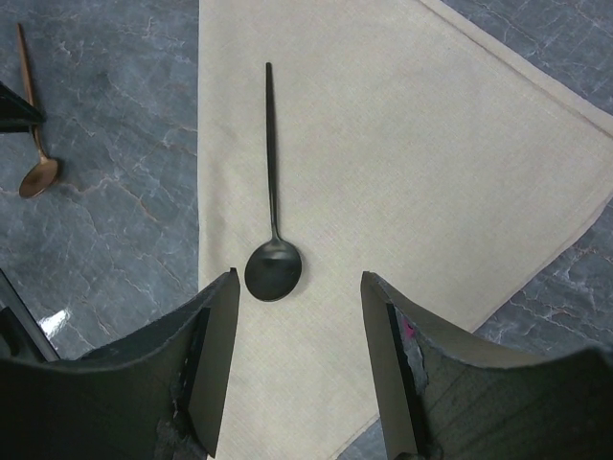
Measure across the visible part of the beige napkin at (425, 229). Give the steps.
Actual span ~ 30.7 cm
Edge pixels: (199, 229), (587, 229)
Span in pixels = 587 - 199 = 388 px
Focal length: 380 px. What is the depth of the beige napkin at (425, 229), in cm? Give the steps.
Depth = focal length * actual span / span in pixels = 380 * 30.7 / 388 = 30.1 cm
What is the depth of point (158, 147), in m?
0.36
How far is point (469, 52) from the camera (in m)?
0.29
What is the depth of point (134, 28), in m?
0.38
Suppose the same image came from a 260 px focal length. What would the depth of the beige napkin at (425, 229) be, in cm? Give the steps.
Depth = focal length * actual span / span in pixels = 260 * 30.7 / 388 = 20.6 cm
